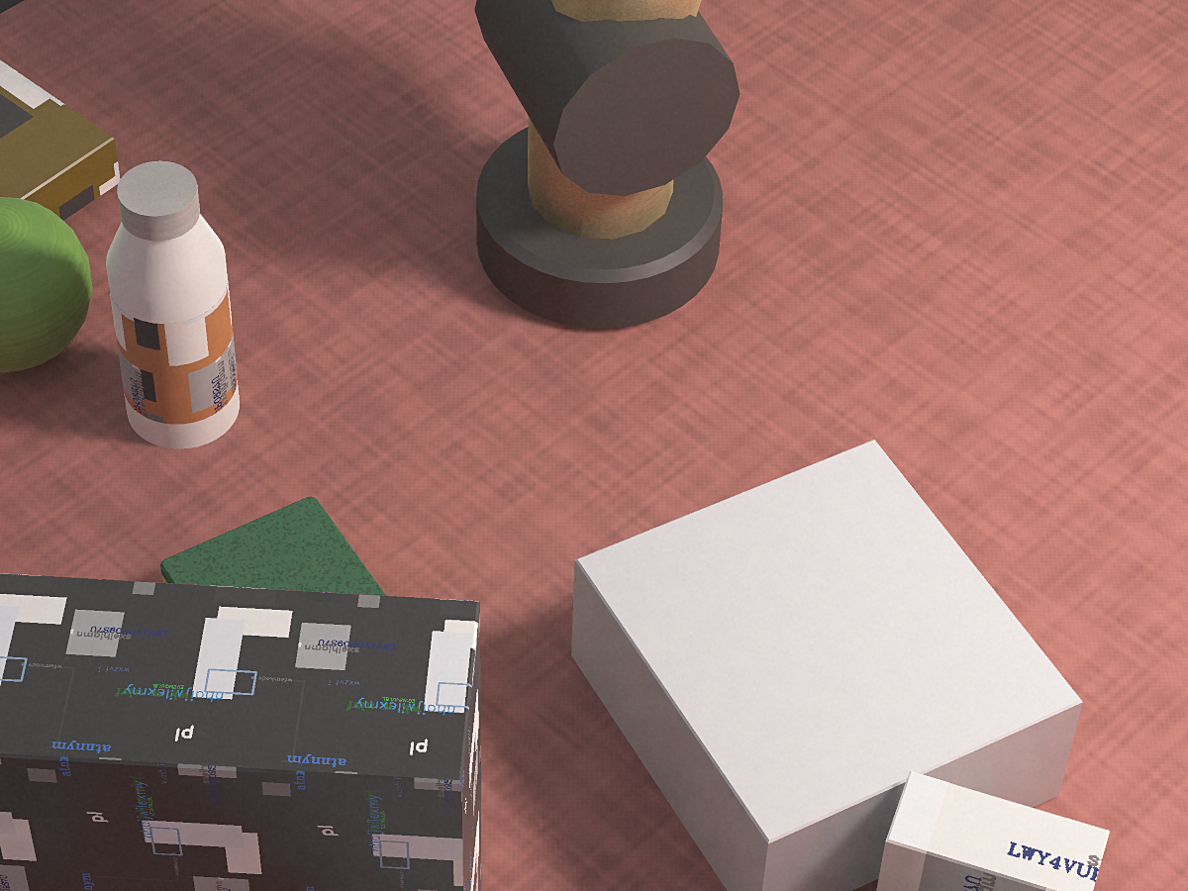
Depth of the bottle at (x=171, y=311) from the viewer? Reply in plain English.
=> Depth: 110.8 centimetres.
Is the breadth of the bottle at (x=171, y=311) smaller than 2 centimetres?
=> No
What distance separates the box at (x=815, y=671) from the camera? Reply in plain English.
=> That's 102.8 centimetres.
